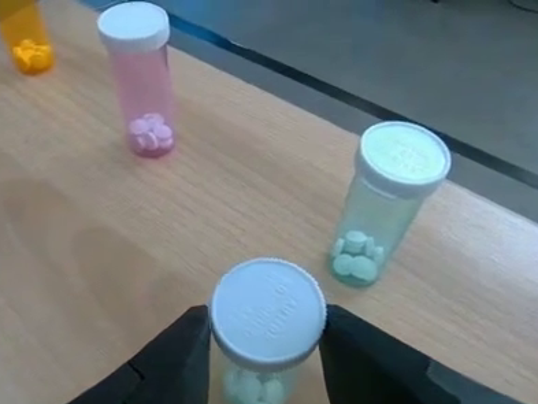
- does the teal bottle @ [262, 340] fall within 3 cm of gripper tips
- Yes
